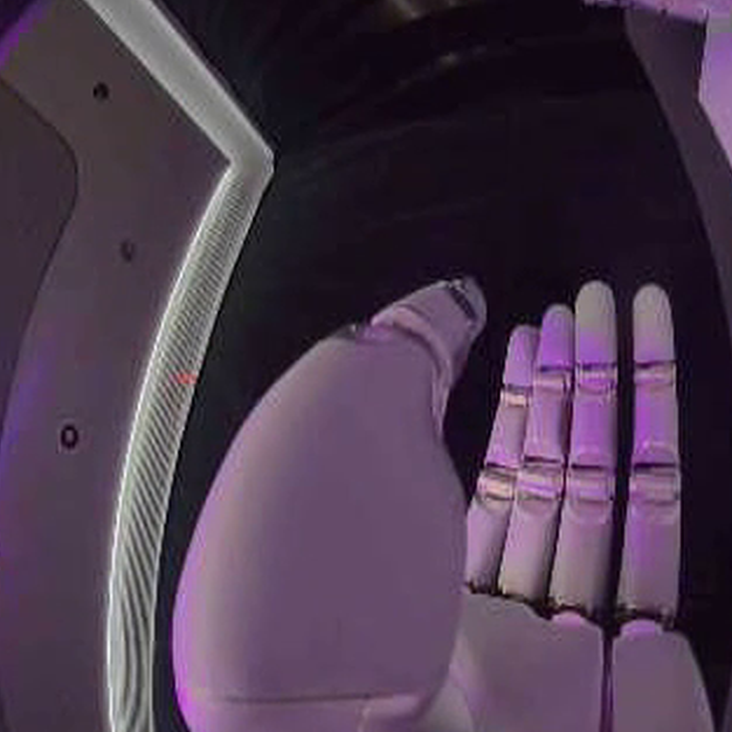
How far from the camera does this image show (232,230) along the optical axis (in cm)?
156.3

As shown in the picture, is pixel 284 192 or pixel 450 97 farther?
pixel 284 192

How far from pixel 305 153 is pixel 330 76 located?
1.116ft

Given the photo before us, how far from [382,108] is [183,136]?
982 millimetres

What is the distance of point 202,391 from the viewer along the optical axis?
1343 millimetres

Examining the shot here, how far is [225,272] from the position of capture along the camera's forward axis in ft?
5.042

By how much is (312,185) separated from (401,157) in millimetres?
461

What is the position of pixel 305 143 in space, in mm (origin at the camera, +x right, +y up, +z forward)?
(-348, 924, 1537)

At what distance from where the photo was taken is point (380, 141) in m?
1.125

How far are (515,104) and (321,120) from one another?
97.8cm

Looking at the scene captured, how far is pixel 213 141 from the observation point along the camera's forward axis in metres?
1.536

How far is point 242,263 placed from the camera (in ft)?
4.895

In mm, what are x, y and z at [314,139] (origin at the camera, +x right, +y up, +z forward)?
(-291, 913, 1483)

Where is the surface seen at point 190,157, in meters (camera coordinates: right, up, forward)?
(-0.970, 0.891, 1.489)

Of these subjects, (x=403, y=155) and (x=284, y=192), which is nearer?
(x=403, y=155)

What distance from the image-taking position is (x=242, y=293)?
138.5 cm

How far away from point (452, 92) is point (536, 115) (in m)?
0.364

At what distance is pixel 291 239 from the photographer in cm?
126.5

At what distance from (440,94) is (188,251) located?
1313 millimetres

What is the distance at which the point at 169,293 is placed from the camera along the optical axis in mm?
1481
